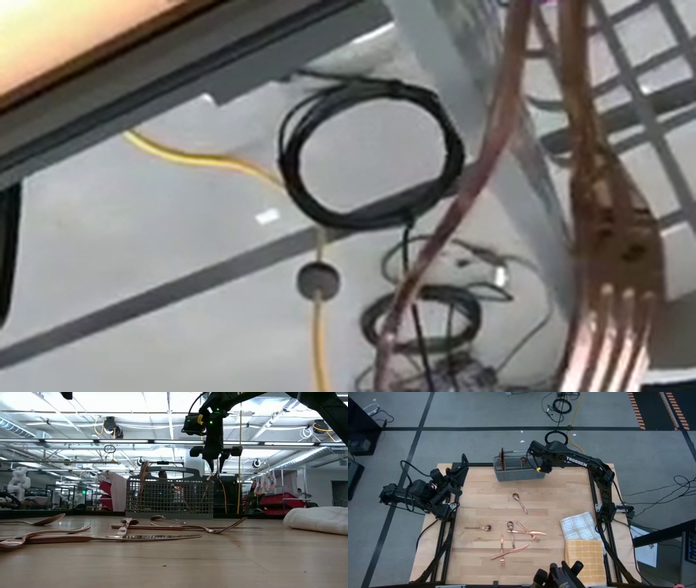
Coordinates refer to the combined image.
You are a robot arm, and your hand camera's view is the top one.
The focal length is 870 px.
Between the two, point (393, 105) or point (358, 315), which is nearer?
point (393, 105)

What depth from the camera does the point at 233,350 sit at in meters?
2.055

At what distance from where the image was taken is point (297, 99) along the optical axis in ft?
4.812

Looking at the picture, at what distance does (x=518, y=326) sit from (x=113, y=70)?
6.370ft

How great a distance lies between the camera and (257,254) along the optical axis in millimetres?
1783

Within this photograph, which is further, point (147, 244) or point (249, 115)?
point (147, 244)

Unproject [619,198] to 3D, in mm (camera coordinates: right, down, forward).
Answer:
(42, 1, 136)

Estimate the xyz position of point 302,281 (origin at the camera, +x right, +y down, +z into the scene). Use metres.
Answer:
(-0.069, 0.129, 1.289)

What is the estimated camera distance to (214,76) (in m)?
0.281

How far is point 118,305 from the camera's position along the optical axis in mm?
1856

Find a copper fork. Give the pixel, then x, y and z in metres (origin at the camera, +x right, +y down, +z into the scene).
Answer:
(606, 321), at (0.039, 0.019, 0.132)

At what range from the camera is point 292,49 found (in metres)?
0.278

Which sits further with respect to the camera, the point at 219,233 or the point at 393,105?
the point at 219,233

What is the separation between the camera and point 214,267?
1.796 metres

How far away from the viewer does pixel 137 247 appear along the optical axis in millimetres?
1706

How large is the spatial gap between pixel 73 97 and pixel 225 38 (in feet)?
0.173

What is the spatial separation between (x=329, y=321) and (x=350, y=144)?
2.062ft

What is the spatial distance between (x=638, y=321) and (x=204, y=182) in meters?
1.500
